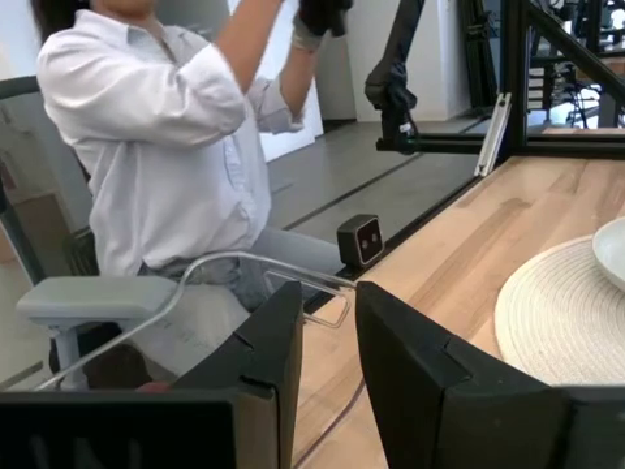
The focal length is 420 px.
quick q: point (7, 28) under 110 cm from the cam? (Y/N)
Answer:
N
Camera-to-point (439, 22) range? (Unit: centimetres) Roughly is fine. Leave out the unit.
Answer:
362
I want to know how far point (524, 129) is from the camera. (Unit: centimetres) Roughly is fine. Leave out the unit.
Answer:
76
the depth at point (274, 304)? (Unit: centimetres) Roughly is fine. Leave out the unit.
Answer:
9
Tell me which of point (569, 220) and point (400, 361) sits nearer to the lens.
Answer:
point (400, 361)
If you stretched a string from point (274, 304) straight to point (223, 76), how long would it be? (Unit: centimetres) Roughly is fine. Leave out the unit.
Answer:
53
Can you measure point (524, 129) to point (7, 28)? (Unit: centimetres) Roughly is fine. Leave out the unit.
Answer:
303
